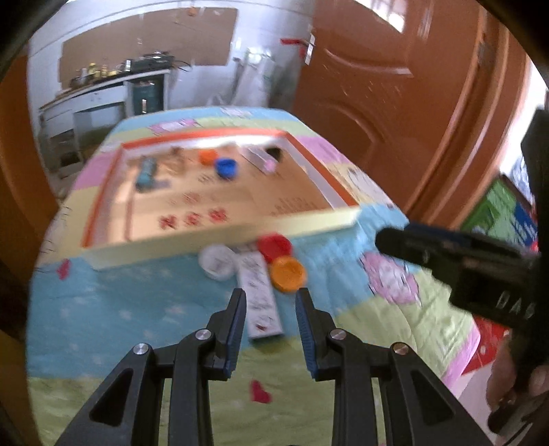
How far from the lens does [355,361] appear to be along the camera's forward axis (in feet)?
0.201

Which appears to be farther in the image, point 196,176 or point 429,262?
point 196,176

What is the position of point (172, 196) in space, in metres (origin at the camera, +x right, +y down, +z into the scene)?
(-0.118, -0.051, 0.223)

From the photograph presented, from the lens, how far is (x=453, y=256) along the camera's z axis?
0.239 feet

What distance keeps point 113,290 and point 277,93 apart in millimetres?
1748

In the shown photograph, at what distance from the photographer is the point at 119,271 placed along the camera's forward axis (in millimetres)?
155

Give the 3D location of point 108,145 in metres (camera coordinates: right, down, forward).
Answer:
(-0.351, -0.202, 0.313)

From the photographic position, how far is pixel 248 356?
0.137 meters

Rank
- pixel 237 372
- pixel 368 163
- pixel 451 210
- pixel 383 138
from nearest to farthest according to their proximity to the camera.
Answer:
pixel 237 372
pixel 451 210
pixel 383 138
pixel 368 163

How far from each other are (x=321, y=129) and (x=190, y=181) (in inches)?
30.97

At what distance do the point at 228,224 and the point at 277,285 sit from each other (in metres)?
0.066

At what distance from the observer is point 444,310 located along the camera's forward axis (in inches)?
7.48

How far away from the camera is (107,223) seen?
0.592ft

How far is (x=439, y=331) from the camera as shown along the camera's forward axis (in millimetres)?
169

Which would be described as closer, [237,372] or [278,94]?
[237,372]

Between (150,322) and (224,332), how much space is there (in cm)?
9.9

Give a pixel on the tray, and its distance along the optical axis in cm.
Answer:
(220,237), 18.3 cm

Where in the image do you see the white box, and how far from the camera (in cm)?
[260, 295], 16.3 cm

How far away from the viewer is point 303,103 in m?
0.894
